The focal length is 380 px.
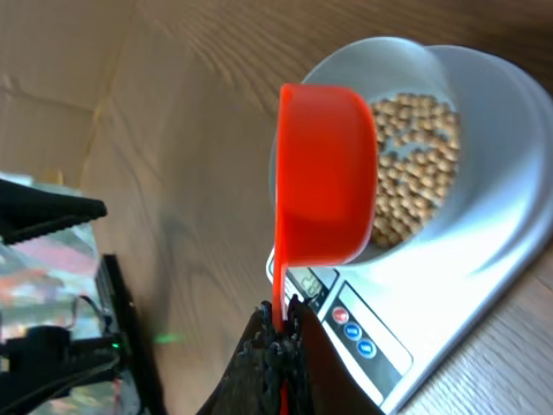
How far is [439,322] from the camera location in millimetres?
209

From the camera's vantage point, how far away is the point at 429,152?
198 millimetres

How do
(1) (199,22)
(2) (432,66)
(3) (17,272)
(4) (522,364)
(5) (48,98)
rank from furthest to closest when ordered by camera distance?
(3) (17,272), (5) (48,98), (1) (199,22), (4) (522,364), (2) (432,66)

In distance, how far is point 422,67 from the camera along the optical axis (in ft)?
0.58

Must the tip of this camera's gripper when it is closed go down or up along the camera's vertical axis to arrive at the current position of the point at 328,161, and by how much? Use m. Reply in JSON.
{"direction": "up", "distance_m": 0.046}

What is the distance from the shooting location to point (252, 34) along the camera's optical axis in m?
0.42

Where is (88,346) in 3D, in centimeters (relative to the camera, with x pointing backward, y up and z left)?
(-54.8, -20.5, 27.9)

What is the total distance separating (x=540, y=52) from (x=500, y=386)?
0.18 meters

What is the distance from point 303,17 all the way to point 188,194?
0.842 feet

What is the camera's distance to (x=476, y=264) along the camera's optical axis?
185 mm

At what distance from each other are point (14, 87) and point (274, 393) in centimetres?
92.9

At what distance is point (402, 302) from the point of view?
8.92 inches

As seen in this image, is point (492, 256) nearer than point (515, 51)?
Yes

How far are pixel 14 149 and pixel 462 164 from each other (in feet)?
3.13

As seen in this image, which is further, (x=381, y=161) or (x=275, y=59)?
(x=275, y=59)

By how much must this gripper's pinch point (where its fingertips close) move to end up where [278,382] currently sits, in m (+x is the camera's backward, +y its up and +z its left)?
(0.030, 0.004, -0.001)

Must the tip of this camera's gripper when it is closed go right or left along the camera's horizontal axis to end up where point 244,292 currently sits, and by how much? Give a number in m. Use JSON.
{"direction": "left", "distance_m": 0.031}

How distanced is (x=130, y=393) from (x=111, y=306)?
143 millimetres

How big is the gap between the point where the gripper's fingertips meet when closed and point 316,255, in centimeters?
2.5

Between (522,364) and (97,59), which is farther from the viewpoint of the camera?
(97,59)

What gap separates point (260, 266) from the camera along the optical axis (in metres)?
0.36

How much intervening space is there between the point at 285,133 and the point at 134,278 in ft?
1.85

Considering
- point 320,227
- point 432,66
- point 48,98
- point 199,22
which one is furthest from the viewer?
point 48,98

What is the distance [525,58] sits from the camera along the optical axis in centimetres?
21.1

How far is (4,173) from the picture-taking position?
33.15 inches

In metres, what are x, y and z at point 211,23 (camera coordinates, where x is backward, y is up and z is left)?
(-0.506, 0.251, 0.089)

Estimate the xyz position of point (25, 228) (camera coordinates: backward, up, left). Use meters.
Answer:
(-0.243, -0.014, 0.165)
